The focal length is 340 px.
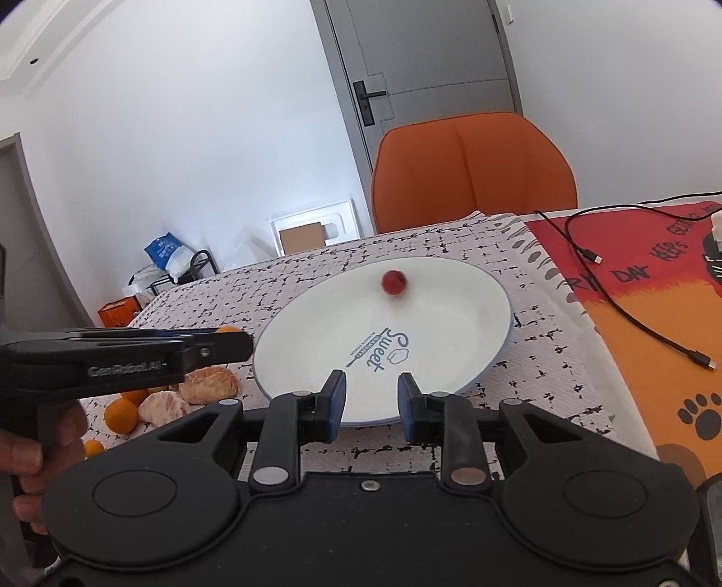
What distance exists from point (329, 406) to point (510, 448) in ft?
0.174

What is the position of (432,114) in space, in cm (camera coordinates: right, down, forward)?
(30.3, -89.7, 145.3)

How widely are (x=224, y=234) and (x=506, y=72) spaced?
180.7cm

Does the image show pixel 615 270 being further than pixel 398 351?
Yes

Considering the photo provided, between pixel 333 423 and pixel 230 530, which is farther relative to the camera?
pixel 333 423

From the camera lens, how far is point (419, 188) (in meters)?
0.709

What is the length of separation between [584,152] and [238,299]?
3.959 ft

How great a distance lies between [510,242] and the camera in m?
0.391

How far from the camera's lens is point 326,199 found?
67.94 inches

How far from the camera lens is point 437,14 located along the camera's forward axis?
3.868 feet

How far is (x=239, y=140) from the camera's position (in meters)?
1.573

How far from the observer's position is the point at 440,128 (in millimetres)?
725

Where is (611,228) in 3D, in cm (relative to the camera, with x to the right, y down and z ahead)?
(34.0, -9.8, 38.0)

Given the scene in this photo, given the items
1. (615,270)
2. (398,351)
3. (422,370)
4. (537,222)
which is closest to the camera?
(422,370)

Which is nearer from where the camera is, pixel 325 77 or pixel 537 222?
pixel 537 222

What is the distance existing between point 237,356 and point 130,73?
227.1 cm

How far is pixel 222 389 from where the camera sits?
27.7 centimetres

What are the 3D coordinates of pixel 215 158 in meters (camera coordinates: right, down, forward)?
(-0.866, -0.777, 1.625)

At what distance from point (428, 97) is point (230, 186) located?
3.808ft

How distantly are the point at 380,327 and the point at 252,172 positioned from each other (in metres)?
1.664

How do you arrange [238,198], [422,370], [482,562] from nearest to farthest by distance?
1. [482,562]
2. [422,370]
3. [238,198]

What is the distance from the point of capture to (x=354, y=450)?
20.5 cm

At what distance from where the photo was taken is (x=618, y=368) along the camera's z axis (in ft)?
0.653
